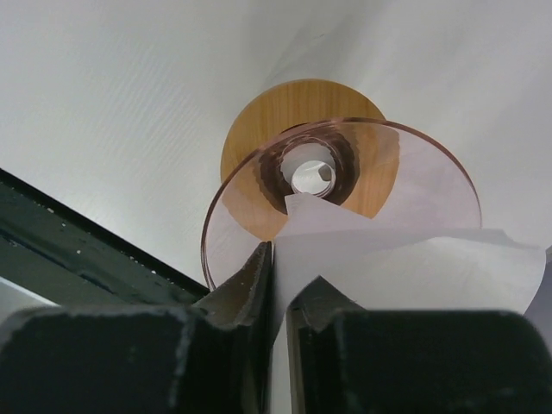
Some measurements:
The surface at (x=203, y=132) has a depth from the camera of 35 centimeters.
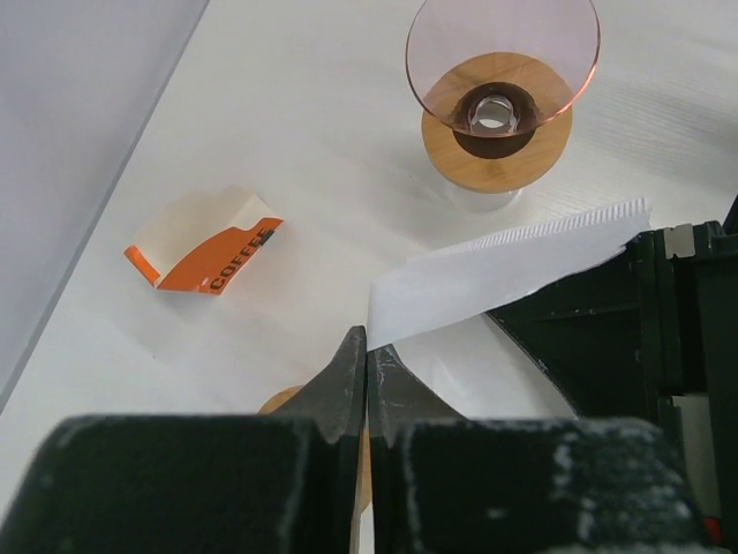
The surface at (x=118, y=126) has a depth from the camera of 60 centimeters.
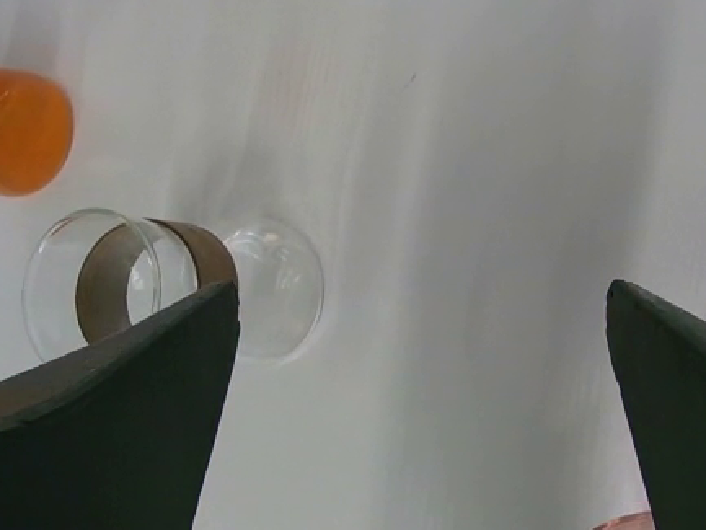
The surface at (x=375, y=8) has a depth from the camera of 37 centimeters.
